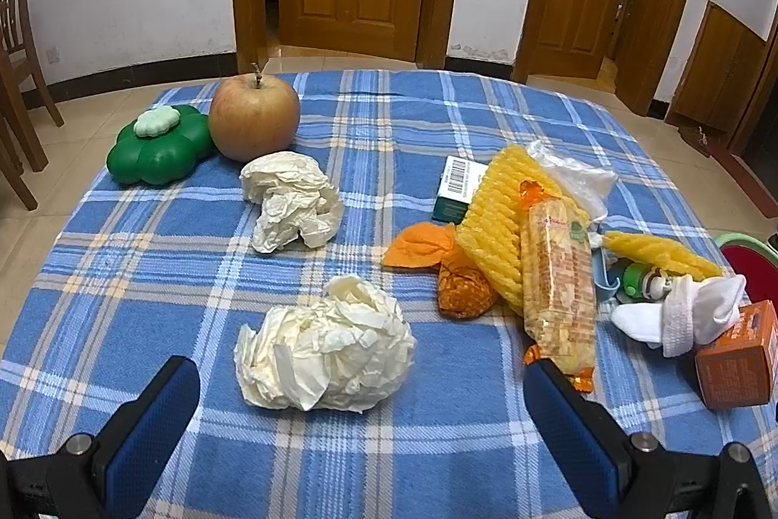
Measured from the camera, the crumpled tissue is 13 centimeters away.
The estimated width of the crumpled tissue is 5 centimeters.
